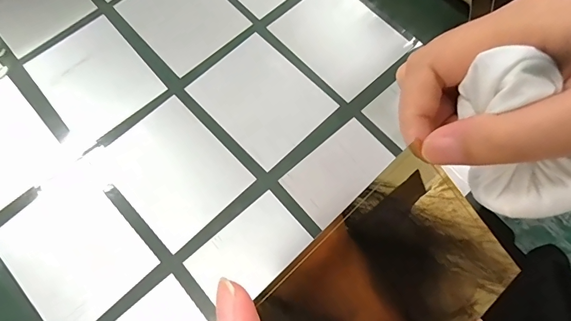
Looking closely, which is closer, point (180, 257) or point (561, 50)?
point (561, 50)

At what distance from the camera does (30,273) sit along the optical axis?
269 millimetres

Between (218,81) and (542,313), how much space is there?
15.36 inches

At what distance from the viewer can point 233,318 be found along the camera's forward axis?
128 mm

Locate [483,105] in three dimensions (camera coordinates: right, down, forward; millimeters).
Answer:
(75, -21, 143)

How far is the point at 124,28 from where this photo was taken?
33.0 centimetres

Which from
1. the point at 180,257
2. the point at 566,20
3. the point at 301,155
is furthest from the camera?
the point at 301,155

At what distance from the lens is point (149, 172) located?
0.325 meters

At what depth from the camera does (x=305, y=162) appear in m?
0.292

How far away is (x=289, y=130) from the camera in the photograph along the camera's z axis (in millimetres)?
301

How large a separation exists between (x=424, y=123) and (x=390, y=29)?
0.201 meters

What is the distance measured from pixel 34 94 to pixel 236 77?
0.164 meters

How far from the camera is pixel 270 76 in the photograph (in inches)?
12.45

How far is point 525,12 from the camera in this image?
13.8cm

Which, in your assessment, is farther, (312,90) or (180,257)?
(312,90)

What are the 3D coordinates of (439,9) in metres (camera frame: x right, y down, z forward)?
(0.140, -0.138, 0.346)

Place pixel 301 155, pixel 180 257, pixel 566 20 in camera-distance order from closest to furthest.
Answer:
pixel 566 20 → pixel 180 257 → pixel 301 155

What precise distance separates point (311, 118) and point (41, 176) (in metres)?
0.233

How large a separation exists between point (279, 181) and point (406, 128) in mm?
140

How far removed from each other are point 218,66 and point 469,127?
229mm

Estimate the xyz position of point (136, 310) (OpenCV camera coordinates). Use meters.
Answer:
(-0.135, 0.135, 0.342)

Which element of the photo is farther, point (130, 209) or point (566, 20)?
point (130, 209)

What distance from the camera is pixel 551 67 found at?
0.438ft
